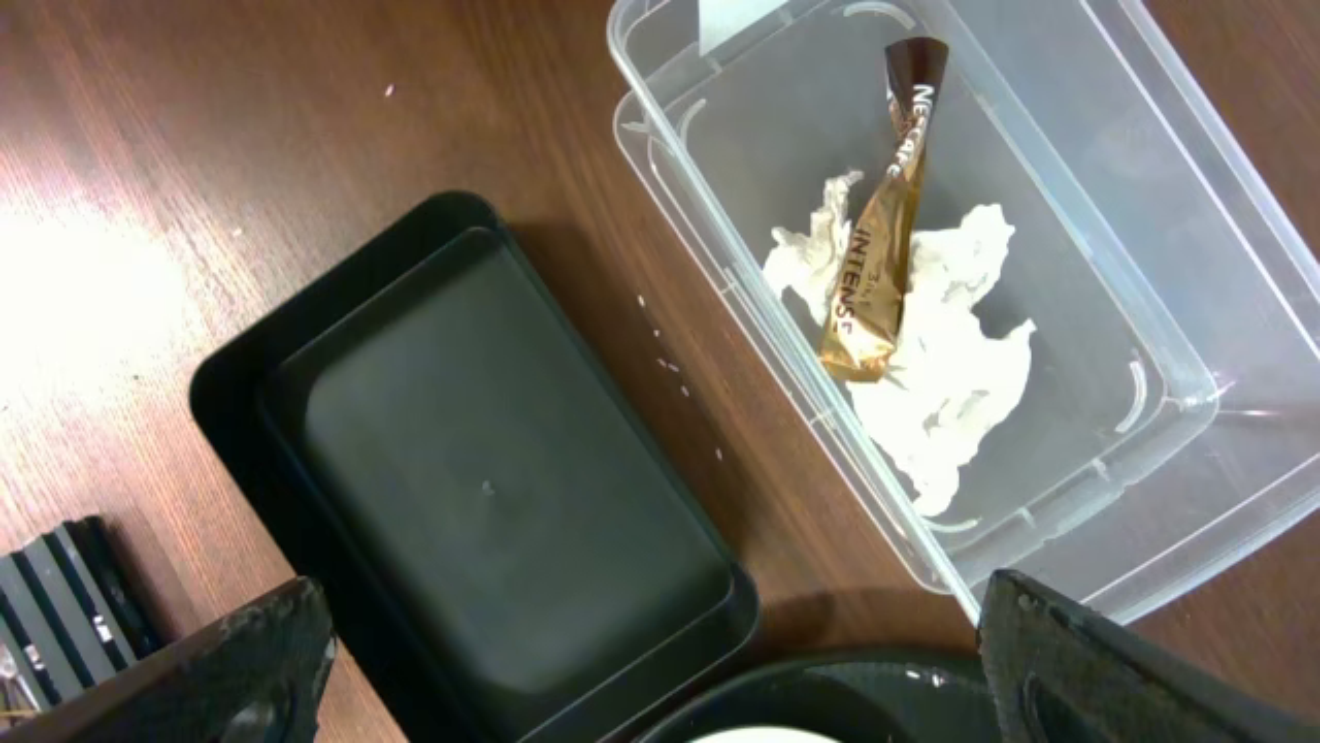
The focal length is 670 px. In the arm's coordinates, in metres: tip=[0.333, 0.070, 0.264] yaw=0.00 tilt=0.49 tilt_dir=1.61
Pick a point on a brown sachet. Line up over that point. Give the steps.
Brown sachet: at (859, 339)
Spot straight below the gripper: (668, 453)
Error right in the image ≈ 0.094 m
Error up in the image ≈ 0.061 m
Image right, in the arm's axes = (cos(yaw), sin(yaw)) = (cos(0.00), sin(0.00)) = (1.000, 0.000)
Image up, in the arm's axes = (-sin(yaw), cos(yaw)) = (0.000, 1.000)
Move = error right · image right + error up · image up = 0.094 · (1.000, 0.000) + 0.061 · (0.000, 1.000) = (0.094, 0.061) m
Target = tip + move = (0.333, 0.070) + (0.094, 0.061) = (0.427, 0.131) m
Length of the move = √(0.094² + 0.061²) = 0.112 m
Already lined up (within 0.02 m)? 0.112 ≥ 0.02, so no
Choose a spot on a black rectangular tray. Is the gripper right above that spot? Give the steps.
Black rectangular tray: at (450, 471)
Spot straight below the gripper: (668, 453)
Error right in the image ≈ -0.121 m
Error up in the image ≈ -0.012 m
Image right, in the arm's axes = (cos(yaw), sin(yaw)) = (cos(0.00), sin(0.00)) = (1.000, 0.000)
Image up, in the arm's axes = (-sin(yaw), cos(yaw)) = (0.000, 1.000)
Move = error right · image right + error up · image up = -0.121 · (1.000, 0.000) + (-0.012) · (0.000, 1.000) = (-0.121, -0.012) m
Target = tip + move = (0.333, 0.070) + (-0.121, -0.012) = (0.212, 0.058) m
Length of the move = √((-0.121)² + (-0.012)²) = 0.122 m
Lined up (within 0.02 m)? 0.122 ≥ 0.02, so no
